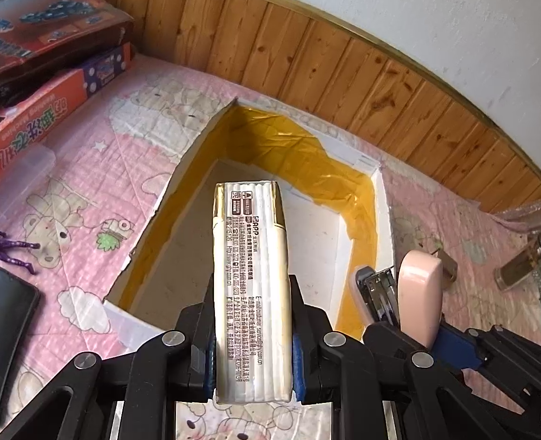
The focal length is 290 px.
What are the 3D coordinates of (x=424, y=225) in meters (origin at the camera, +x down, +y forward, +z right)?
(0.015, 0.550, 0.320)

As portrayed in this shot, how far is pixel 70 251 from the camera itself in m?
0.280

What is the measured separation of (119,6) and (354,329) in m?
0.793

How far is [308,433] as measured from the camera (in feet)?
0.839

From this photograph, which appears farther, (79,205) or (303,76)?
(303,76)

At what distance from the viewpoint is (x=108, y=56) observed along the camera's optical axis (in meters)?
0.435

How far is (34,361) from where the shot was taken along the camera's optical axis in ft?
0.641

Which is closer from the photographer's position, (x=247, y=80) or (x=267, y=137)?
(x=267, y=137)

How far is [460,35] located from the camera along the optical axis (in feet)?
1.413

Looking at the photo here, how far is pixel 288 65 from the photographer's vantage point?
0.576 meters

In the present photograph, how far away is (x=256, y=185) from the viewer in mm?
100

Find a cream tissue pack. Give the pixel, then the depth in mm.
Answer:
(252, 297), 86 mm

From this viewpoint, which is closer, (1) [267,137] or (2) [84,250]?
(2) [84,250]

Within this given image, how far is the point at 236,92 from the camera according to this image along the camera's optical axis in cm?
58.0

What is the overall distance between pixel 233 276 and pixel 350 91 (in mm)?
619

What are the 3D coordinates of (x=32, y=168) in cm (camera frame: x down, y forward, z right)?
(-6.6, 29.6, -32.3)

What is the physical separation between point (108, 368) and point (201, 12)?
26.17 inches

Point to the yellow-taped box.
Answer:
(179, 196)

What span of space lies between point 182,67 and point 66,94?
11.73 inches
